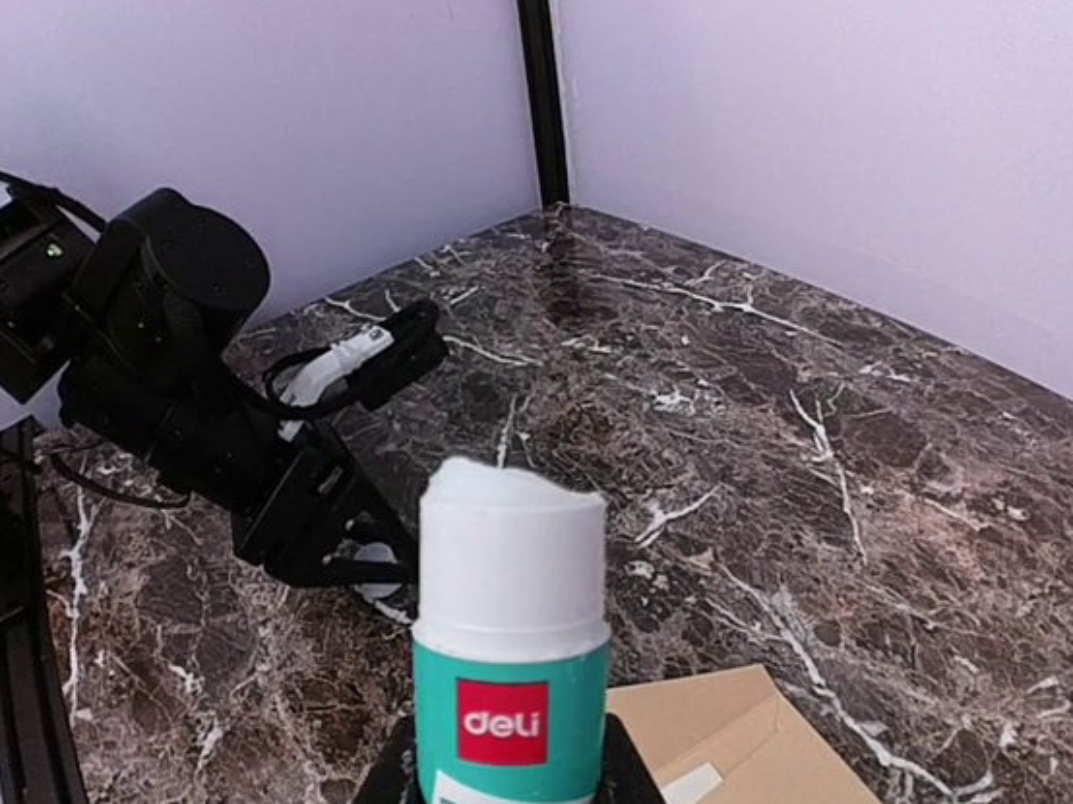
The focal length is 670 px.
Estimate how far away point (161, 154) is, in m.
0.576
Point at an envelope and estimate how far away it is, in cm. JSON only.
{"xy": [762, 797], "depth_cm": 24.3}
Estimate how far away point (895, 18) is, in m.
0.427
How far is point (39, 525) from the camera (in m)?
0.446
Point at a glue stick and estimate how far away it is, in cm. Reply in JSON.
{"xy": [512, 632], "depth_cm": 6.8}
